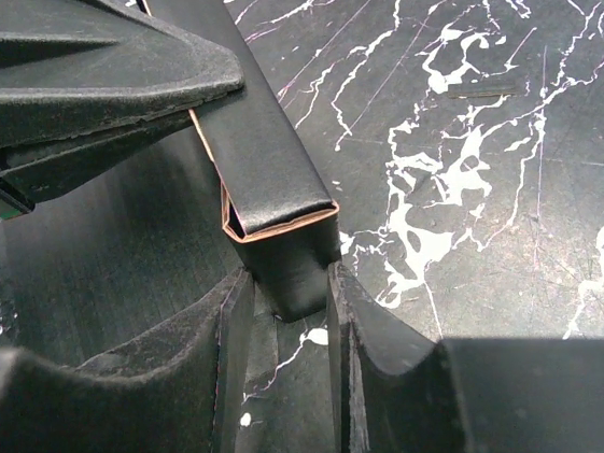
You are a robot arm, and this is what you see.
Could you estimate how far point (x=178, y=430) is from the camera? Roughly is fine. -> 7 centimetres.
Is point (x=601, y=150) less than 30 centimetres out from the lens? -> Yes.
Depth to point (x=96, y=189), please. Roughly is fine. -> 23 centimetres.
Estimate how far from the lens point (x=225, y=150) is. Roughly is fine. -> 13 centimetres.
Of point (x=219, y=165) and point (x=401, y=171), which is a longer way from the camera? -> Point (x=401, y=171).
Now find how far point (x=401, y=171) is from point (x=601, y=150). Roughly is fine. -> 8 centimetres.
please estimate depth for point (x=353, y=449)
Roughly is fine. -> 9 centimetres.
